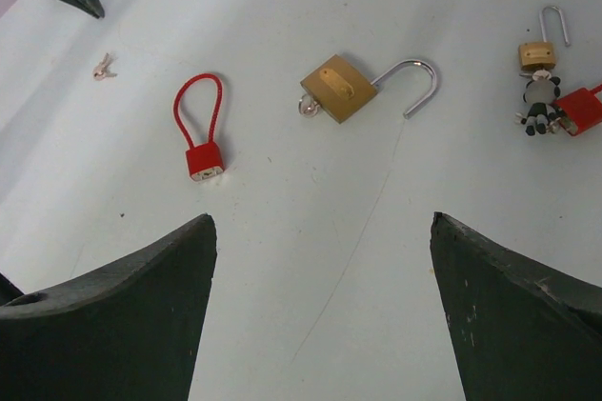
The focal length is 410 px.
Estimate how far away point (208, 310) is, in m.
0.371
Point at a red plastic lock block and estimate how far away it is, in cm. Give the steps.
Position in the image: (580, 105)
Endpoints: (560, 120), (600, 100)
Size in pixels = √((600 - 560)² + (120 - 100)²) = 45 px
Physical size ≈ 3.6 cm
Distance = focal length × physical size / size in pixels = 410 × 3.6 / 45 = 32.8 cm
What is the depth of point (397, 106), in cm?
41.2
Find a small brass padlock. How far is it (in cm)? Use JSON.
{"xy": [339, 89], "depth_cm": 41.5}
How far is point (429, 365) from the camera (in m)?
0.315
